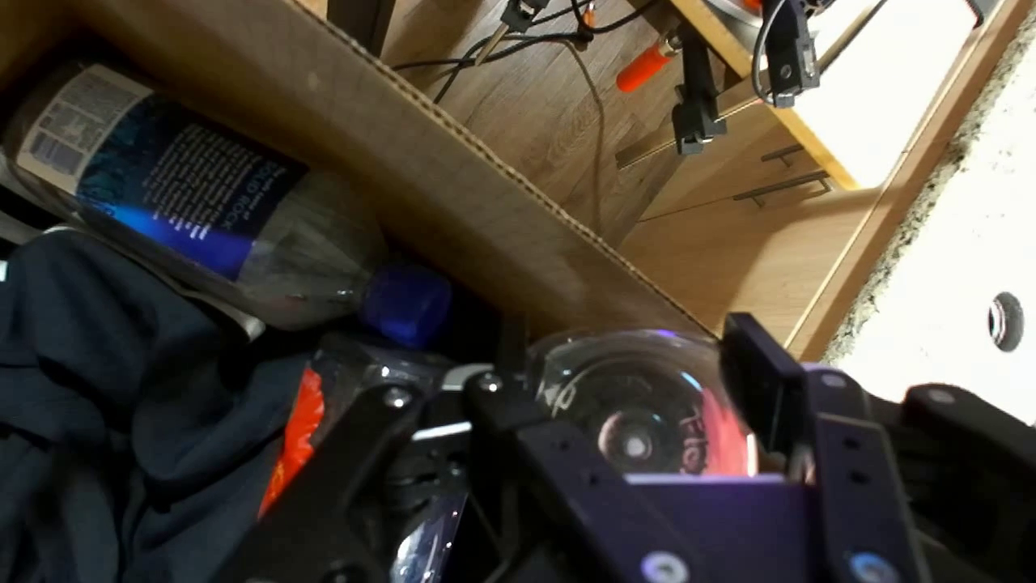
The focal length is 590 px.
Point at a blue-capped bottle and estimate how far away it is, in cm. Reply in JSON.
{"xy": [253, 225], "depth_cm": 20.5}
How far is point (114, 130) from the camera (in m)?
0.218
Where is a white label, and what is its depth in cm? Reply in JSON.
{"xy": [99, 95], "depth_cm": 22.4}
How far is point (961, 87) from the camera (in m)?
0.680
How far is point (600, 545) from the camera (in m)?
0.073
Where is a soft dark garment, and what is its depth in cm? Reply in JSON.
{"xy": [146, 403], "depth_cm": 22.1}
